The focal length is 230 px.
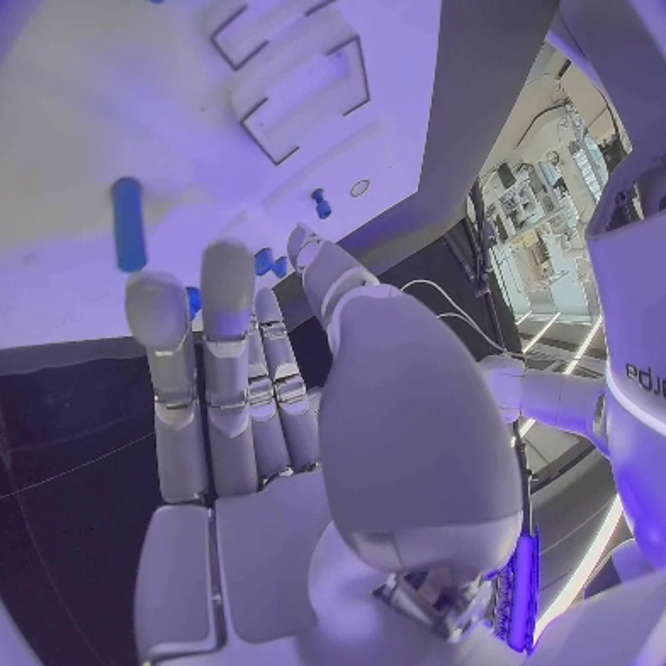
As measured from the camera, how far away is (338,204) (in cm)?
23.3

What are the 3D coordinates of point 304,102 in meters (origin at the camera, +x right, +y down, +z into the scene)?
(-0.015, -0.097, 0.098)

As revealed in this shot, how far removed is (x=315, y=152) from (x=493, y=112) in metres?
0.226

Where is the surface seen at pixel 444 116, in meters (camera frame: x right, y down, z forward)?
(0.108, -0.169, 0.170)

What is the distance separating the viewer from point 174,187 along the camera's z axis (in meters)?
0.115

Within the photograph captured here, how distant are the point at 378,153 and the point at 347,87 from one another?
9.7 centimetres

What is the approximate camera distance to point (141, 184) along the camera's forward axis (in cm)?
9.7

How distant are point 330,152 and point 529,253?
4.158 meters

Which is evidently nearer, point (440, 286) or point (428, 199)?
point (428, 199)

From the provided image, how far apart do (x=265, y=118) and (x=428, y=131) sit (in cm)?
17.5

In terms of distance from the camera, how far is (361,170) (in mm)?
197

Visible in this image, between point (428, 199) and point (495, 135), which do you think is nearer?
point (495, 135)

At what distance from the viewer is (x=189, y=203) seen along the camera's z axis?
133 mm

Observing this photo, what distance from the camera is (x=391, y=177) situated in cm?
23.4

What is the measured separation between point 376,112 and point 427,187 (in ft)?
0.638

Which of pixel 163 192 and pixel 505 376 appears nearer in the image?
pixel 163 192

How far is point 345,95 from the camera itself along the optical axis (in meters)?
0.102

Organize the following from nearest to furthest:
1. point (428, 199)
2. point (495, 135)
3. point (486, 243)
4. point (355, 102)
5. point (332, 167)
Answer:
point (355, 102) → point (332, 167) → point (495, 135) → point (428, 199) → point (486, 243)

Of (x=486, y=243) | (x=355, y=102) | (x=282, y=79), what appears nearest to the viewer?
(x=282, y=79)

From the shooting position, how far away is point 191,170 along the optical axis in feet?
0.371

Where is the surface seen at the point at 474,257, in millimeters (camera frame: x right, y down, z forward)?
(470, -201, 663)

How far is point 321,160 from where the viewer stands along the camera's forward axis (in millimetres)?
163

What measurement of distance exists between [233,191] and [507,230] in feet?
12.823
